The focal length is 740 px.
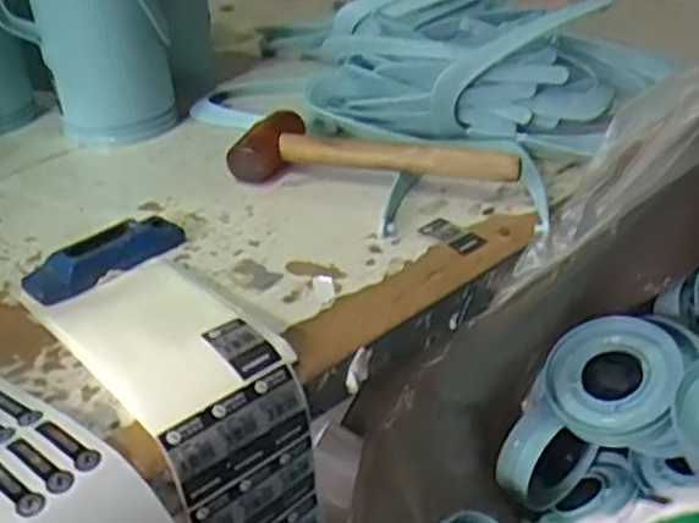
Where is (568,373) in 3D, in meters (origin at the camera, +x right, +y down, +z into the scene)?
(0.235, 0.120, 0.788)

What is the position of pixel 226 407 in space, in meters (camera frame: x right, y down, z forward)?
(-0.080, 0.095, 0.479)

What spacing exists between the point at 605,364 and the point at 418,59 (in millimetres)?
393

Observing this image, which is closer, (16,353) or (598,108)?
(16,353)

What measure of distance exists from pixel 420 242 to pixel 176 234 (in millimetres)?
220

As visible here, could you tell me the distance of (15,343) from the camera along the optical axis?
54.9cm

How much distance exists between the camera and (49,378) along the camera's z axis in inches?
20.11

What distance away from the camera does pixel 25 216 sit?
0.728m

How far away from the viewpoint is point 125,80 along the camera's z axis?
85.2 centimetres

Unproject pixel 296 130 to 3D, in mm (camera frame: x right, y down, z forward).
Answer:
(-57, -141, 791)

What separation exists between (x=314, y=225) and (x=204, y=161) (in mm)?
204

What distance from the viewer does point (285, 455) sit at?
0.509 m

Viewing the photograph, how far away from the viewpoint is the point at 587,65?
897 millimetres

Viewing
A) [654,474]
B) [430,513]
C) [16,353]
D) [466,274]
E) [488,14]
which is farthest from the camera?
[488,14]

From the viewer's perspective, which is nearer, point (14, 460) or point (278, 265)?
point (14, 460)

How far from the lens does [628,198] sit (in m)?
0.625

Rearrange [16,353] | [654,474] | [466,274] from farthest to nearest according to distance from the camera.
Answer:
[654,474] → [466,274] → [16,353]

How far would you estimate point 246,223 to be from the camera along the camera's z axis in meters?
0.695

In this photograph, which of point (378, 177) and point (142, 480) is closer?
point (142, 480)

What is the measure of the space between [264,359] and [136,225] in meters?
0.209

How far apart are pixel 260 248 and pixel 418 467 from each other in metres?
0.256

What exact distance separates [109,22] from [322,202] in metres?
0.325

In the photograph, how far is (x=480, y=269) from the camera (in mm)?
630
